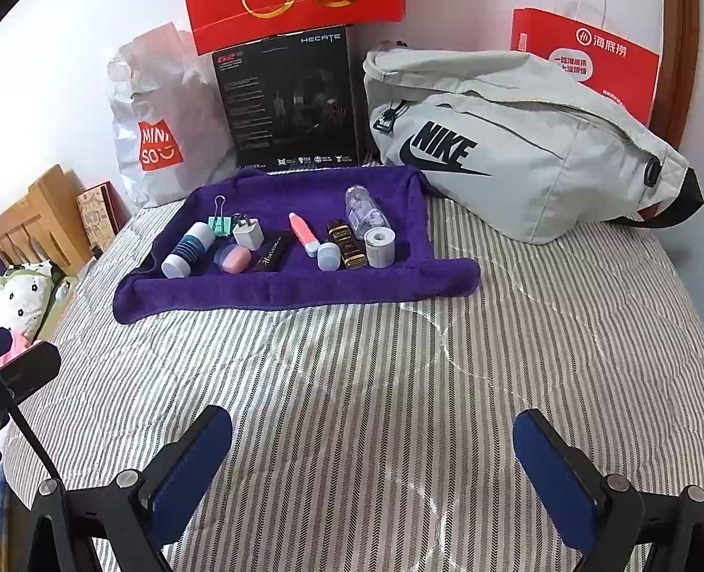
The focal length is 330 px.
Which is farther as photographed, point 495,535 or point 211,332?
point 211,332

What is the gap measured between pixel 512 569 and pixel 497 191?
349 millimetres

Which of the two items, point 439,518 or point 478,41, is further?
point 478,41

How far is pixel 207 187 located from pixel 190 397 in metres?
0.330

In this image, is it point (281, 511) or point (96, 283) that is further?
point (96, 283)

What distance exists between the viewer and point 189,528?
17.3cm

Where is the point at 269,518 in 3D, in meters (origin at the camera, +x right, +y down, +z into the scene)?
(-0.060, 0.157, 0.180)

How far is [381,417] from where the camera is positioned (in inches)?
8.94

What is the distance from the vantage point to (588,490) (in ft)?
0.171

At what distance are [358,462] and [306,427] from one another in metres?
0.048

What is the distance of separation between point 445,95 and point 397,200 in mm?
158

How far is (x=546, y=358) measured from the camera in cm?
23.9

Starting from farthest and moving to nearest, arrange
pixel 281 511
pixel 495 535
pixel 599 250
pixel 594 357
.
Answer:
1. pixel 599 250
2. pixel 594 357
3. pixel 281 511
4. pixel 495 535

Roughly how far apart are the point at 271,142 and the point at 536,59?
0.407 meters

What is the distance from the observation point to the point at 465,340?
0.869ft

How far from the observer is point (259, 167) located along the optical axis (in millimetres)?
534

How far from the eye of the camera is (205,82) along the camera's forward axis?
425 mm

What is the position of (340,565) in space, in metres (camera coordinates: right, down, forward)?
(-0.011, 0.176, 0.154)

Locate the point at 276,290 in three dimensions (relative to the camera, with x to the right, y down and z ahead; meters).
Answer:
(-0.069, 0.004, 0.298)

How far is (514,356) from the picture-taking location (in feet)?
0.806

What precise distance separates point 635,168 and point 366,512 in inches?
15.50

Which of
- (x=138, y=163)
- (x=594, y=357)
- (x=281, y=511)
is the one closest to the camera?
(x=281, y=511)

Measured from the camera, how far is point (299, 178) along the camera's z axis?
0.439 metres
